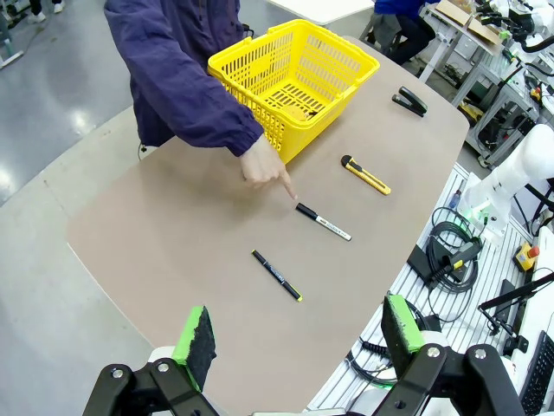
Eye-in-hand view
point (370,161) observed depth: 78.0 cm
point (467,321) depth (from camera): 77.4 cm
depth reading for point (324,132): 79.7 cm
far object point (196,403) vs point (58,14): point (58,14)
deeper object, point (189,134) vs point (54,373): point (54,373)
